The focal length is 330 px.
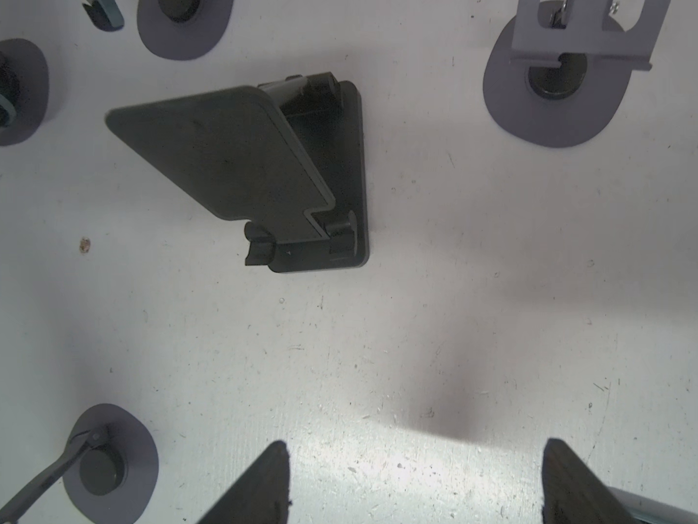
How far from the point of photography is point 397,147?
0.707 feet

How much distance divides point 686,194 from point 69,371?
43.8 centimetres

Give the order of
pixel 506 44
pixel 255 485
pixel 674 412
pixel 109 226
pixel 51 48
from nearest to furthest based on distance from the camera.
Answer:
pixel 255 485 → pixel 674 412 → pixel 506 44 → pixel 109 226 → pixel 51 48

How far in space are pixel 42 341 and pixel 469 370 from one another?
32.8cm

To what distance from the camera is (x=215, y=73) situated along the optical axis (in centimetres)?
26.8

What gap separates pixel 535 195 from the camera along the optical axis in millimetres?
182

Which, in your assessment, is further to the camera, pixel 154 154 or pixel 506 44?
pixel 506 44

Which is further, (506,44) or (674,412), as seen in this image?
(506,44)

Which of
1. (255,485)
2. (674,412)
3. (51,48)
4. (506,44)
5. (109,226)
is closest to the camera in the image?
(255,485)

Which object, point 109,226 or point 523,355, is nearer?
point 523,355

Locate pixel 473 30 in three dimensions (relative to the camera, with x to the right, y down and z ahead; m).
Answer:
(0.081, -0.139, 0.204)

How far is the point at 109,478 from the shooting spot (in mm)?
263

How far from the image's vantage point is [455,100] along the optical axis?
0.670 feet

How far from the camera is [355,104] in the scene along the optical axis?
222 millimetres

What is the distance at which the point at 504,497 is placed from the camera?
0.572ft

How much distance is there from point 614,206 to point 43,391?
427 millimetres

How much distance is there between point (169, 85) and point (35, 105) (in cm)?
12.3

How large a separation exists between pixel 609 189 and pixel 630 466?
0.491ft

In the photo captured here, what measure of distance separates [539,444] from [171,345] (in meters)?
0.257

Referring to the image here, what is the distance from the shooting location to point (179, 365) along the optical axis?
259 mm

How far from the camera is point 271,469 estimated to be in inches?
3.52

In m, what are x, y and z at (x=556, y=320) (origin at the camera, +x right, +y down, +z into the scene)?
(0.123, 0.032, 0.172)

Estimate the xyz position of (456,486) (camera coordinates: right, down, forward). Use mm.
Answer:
(66, 128, 185)
